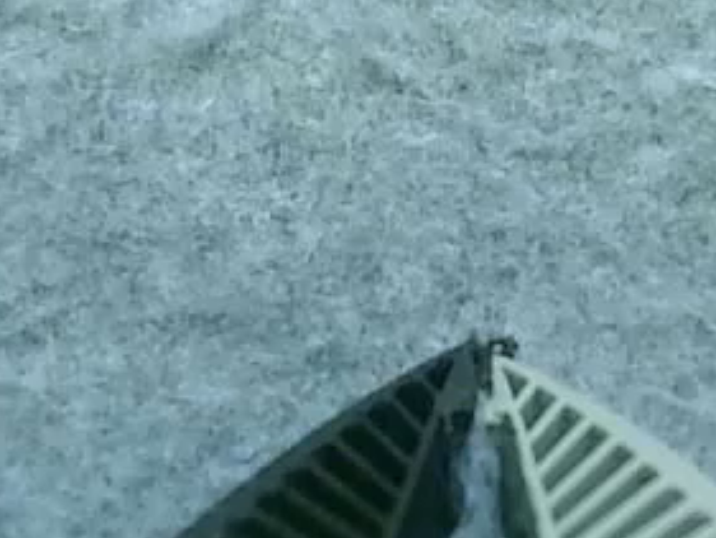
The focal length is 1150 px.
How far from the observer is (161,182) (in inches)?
5.85

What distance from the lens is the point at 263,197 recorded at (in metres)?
0.146

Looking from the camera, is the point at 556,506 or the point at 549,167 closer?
the point at 556,506

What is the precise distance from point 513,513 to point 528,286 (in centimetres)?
3.3

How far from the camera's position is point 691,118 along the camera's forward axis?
13.7 cm

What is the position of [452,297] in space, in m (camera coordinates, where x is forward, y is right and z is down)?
(0.141, 0.011, 0.003)

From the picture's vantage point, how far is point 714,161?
13.6 cm

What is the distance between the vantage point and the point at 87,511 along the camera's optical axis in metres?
0.146

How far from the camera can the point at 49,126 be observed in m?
0.152

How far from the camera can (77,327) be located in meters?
0.148

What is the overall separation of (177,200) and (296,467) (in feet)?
0.157

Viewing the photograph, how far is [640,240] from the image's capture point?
0.450 ft

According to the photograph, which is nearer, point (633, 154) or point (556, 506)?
point (556, 506)

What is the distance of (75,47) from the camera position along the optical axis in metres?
0.153

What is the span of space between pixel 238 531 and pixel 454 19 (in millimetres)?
71

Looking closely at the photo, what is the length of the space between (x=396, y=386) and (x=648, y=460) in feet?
0.096

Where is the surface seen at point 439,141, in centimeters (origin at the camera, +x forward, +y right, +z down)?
(14.3, 1.0, -1.6)

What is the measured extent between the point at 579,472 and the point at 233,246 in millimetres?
56

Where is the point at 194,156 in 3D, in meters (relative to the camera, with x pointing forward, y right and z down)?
(0.148, -0.020, -0.014)

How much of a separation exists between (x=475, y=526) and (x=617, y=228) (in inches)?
1.54

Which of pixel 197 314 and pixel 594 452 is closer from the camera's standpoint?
pixel 594 452
